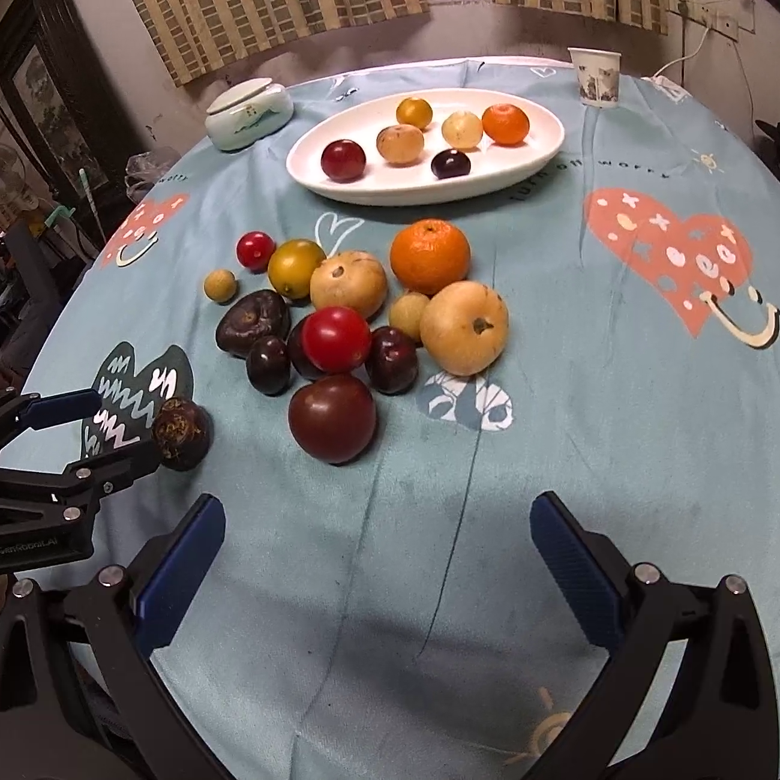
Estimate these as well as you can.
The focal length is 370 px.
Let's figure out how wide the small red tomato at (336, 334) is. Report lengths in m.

Around 0.03 metres, I'd say.

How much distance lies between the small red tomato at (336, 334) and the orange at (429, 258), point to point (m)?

About 0.07 metres apart.

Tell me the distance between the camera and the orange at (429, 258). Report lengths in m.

0.19 metres or so.

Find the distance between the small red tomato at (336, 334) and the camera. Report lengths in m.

0.16 metres or so.

